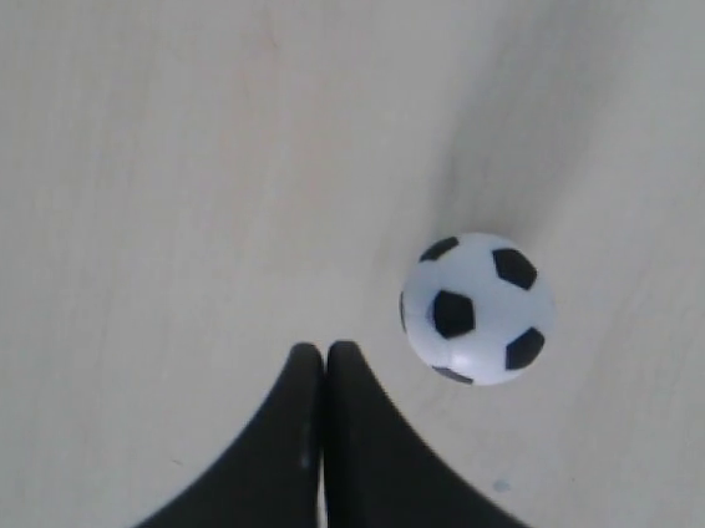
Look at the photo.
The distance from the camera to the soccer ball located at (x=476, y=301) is 12.7 centimetres.
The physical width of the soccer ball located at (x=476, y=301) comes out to 3.2 centimetres.
